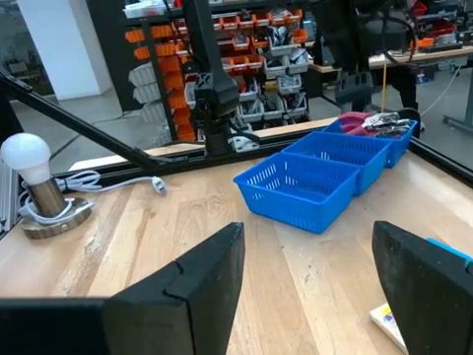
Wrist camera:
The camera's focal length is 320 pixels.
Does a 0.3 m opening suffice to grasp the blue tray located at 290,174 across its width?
Yes
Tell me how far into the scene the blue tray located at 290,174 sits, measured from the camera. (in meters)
Around 0.532 m.
